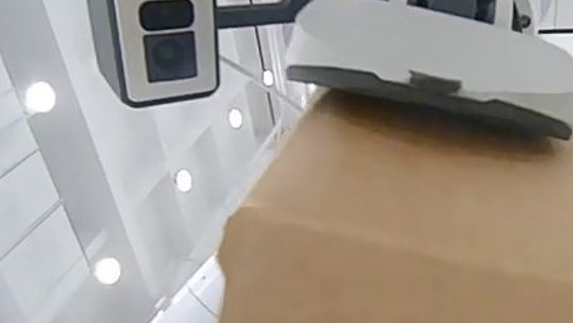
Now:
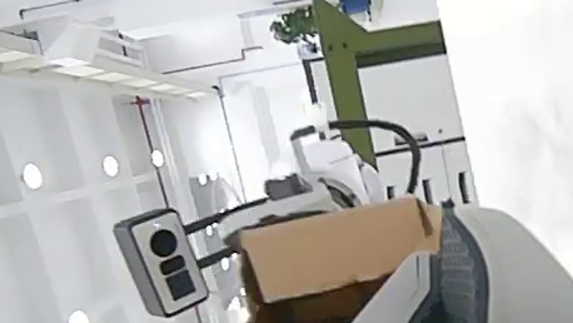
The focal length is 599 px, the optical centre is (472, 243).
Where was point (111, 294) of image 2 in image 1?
hidden
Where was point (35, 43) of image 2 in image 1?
out of view
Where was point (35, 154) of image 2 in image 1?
out of view
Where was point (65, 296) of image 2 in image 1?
hidden
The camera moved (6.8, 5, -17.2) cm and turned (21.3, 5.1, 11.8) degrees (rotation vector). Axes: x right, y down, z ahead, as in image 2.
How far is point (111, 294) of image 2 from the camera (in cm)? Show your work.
Match in image 1: hidden, so can't triangulate
Depth ≈ 579.5 cm
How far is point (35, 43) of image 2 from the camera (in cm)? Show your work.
Match in image 1: out of view, so can't triangulate
Depth ≈ 486.2 cm
